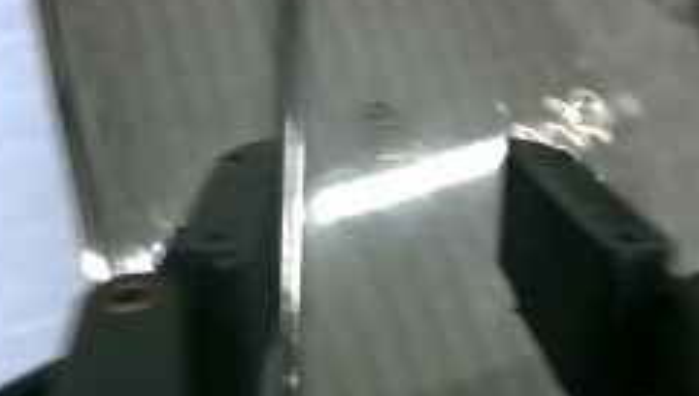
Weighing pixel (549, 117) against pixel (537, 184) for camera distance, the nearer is pixel (537, 184).
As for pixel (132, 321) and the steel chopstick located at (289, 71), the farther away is the steel chopstick located at (289, 71).
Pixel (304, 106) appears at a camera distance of 19.4 centimetres.
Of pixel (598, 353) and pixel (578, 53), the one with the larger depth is pixel (578, 53).
